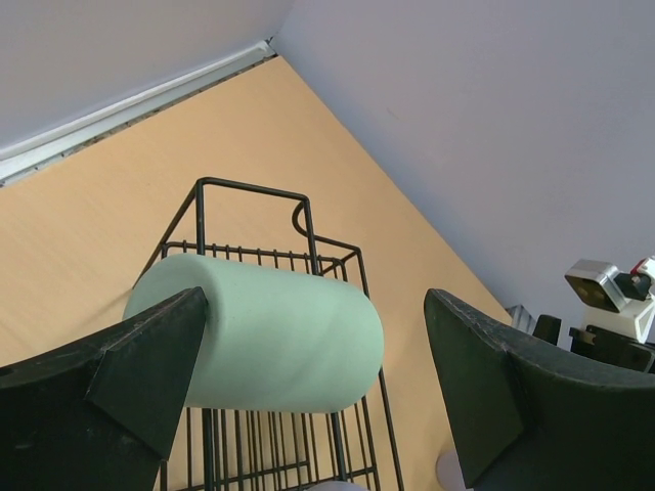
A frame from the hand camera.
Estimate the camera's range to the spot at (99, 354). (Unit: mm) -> I'd estimate 85 millimetres.
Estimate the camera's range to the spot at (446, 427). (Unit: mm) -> I'd estimate 629 millimetres.
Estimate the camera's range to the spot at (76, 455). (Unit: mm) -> I'd estimate 75 millimetres.
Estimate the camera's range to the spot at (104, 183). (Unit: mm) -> I'd estimate 473 millimetres.
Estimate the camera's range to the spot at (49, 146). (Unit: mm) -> I'd estimate 463 millimetres.
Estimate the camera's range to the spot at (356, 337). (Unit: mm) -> I'd estimate 221 millimetres.
